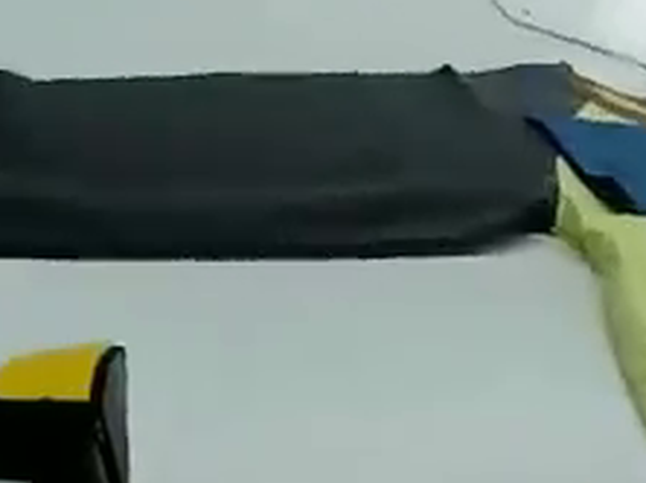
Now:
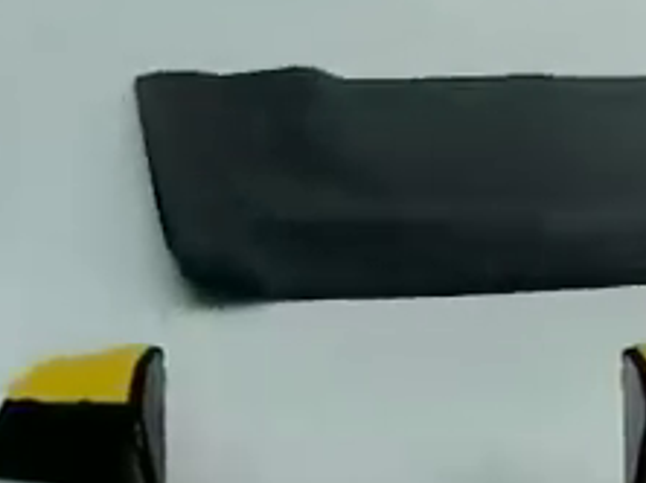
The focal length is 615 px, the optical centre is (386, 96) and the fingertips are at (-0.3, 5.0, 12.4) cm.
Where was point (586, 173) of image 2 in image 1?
[269, 160]
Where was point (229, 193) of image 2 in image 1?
out of view
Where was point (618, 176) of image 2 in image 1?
[302, 162]
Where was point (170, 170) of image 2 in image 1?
out of view
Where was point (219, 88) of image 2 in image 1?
out of view
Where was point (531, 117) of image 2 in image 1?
[221, 111]
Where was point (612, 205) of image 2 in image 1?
[292, 188]
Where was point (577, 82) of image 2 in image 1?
[274, 79]
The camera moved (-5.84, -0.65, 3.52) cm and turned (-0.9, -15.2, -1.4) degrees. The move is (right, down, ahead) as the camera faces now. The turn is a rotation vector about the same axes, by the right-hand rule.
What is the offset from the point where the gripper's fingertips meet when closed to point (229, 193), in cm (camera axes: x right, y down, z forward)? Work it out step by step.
Match in image 1: out of view, so can't triangulate
Depth ≈ 15.9 cm
Right of the camera ≈ -4.2 cm
Down from the camera ≈ 2.6 cm
From the fingertips = (right, down, depth) − fingertips = (-4.2, 2.6, 15.9) − (-0.3, 5.0, 12.4) = (-3.9, -2.4, 3.5) cm
Between the fingers? no
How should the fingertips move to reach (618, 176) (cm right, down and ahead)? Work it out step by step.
Match in image 1: (302, 162)
Lens distortion: too large to triangulate
Depth ≈ 21.4 cm
Right of the camera ≈ 8.6 cm
Down from the camera ≈ 2.9 cm
From the fingertips = (right, down, depth) − fingertips = (8.6, 2.9, 21.4) − (-0.3, 5.0, 12.4) = (8.9, -2.1, 9.0) cm
Between the fingers? no
